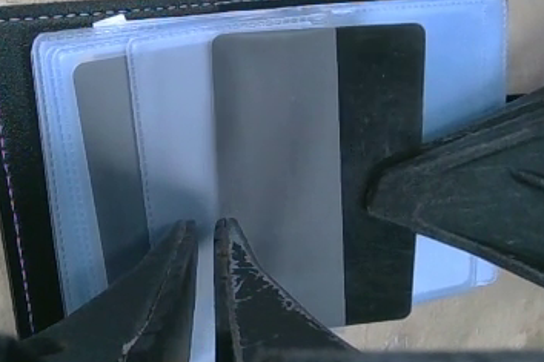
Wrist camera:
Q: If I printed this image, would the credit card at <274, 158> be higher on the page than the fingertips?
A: Yes
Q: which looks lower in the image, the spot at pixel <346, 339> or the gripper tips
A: The spot at pixel <346, 339>
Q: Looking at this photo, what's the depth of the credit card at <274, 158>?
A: Approx. 15.4 cm
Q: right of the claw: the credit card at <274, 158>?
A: Yes
